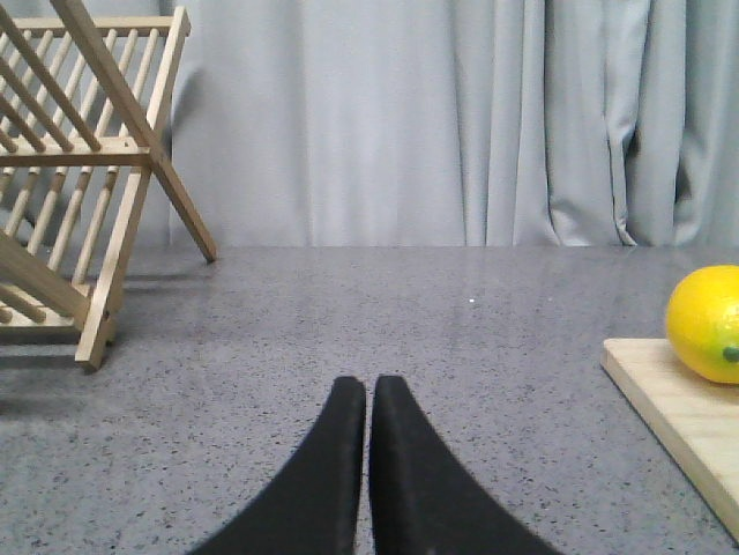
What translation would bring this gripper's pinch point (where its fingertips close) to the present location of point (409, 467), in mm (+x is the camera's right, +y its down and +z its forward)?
(6, -3, -37)

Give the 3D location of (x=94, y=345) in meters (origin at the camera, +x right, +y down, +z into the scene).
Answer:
(-0.189, 0.062, 0.393)

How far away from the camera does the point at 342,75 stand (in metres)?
0.678

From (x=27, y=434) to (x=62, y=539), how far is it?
0.334 feet

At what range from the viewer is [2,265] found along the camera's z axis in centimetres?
31.5

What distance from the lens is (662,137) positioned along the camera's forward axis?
66.2 cm

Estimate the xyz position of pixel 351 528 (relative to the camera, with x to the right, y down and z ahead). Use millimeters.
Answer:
(-2, 32, 66)

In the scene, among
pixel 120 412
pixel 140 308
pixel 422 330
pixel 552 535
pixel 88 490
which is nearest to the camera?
pixel 552 535

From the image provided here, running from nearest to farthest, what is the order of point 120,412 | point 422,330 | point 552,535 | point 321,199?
1. point 552,535
2. point 120,412
3. point 422,330
4. point 321,199

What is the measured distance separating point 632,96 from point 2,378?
25.77 inches

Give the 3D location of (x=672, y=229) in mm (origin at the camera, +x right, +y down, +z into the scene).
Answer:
(372, -30, 707)

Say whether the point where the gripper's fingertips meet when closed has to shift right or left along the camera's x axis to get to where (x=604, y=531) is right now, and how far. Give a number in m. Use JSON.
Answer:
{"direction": "right", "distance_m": 0.101}

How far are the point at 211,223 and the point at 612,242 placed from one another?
50.3cm

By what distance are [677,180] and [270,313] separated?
1.688 feet

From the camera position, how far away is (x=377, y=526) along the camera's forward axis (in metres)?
0.096

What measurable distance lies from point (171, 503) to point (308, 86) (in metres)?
0.524

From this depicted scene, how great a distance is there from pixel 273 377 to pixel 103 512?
5.49 inches

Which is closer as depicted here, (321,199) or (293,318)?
(293,318)

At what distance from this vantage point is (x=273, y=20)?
2.143 ft

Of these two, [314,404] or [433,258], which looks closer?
[314,404]

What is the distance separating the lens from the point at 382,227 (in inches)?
28.56

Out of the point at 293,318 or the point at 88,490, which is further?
the point at 293,318

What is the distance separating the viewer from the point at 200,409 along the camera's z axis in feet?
1.137

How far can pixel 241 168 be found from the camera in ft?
2.309

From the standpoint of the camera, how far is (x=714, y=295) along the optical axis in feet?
1.046

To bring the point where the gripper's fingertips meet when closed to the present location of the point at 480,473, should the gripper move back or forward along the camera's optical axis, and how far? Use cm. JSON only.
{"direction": "forward", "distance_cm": 16.9}

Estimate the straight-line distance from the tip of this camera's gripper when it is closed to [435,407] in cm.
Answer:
24.1
